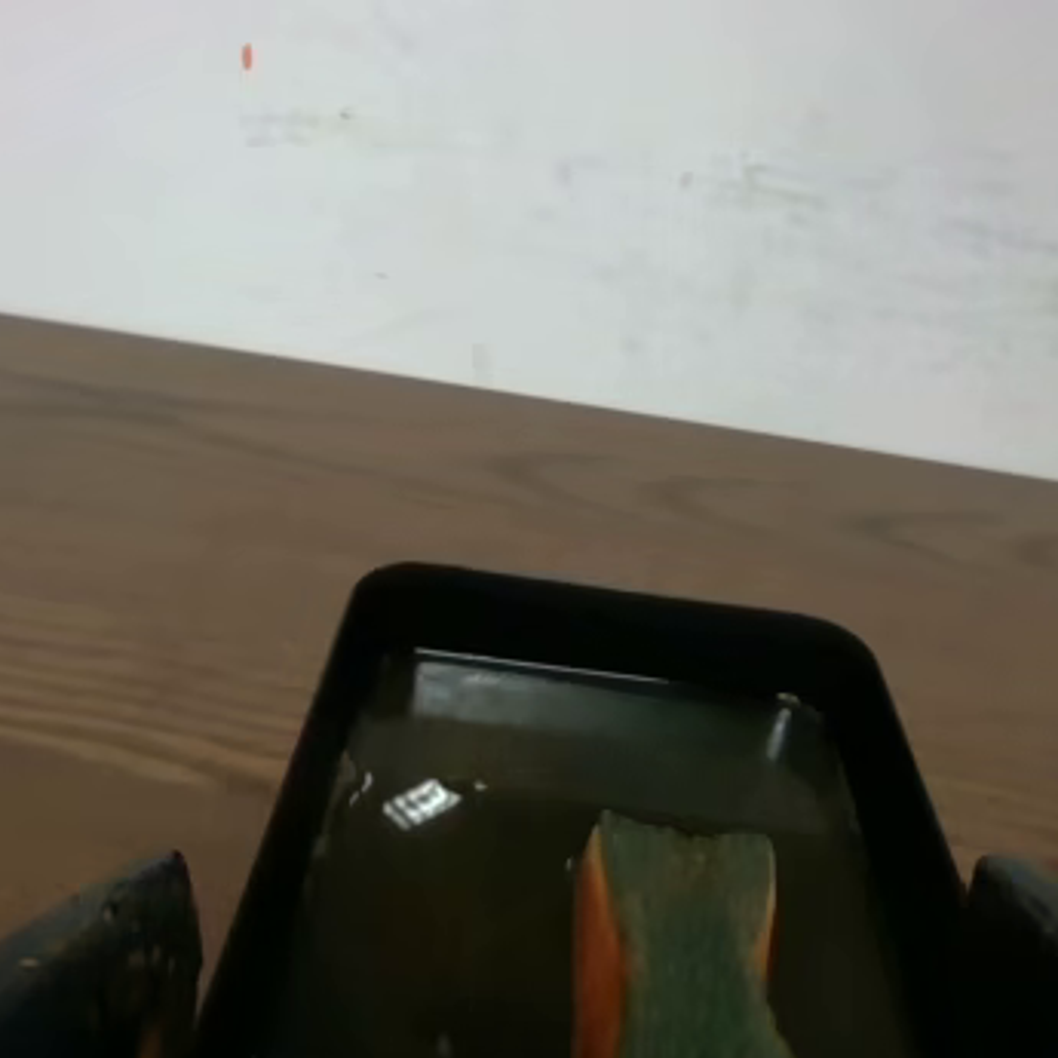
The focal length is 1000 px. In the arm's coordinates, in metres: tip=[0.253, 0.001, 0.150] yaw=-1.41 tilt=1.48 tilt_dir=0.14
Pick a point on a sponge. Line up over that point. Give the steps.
Sponge: at (679, 939)
Going straight down, the gripper lands: below the image
Offset right in the image ≈ 0.049 m
Offset up in the image ≈ 0.100 m
Image right, in the arm's axes = (cos(yaw), sin(yaw)) = (cos(-1.41), sin(-1.41)) = (0.160, -0.987)
Image up, in the arm's axes = (-sin(yaw), cos(yaw)) = (0.987, 0.160)
Move = offset right × image right + offset up × image up = 0.049 × (0.160, -0.987) + 0.100 × (0.987, 0.160) = (0.107, -0.032) m
New position = tip + move = (0.253, 0.001) + (0.107, -0.032) = (0.360, -0.031) m
Length of the move = √(0.107² + (-0.032)²) = 0.112 m
Lined up before moving (within 0.02 m)? 0.112 ≥ 0.02, so no
